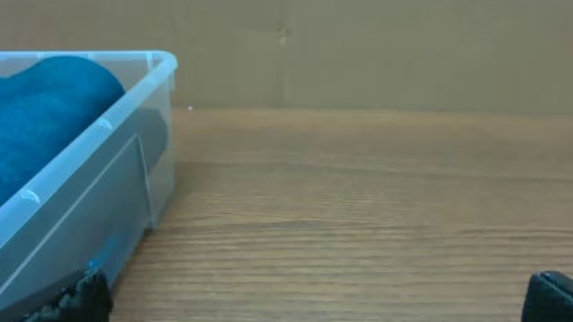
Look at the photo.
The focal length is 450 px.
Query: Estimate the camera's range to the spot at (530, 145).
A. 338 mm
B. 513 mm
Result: B
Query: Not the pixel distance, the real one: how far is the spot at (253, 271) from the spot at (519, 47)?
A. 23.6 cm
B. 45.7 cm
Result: B
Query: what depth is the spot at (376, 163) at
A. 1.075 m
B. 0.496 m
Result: B
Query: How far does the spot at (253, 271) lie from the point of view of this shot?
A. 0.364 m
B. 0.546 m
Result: A
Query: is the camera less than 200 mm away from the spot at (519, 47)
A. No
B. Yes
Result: A
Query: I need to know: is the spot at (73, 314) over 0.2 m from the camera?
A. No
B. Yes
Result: A
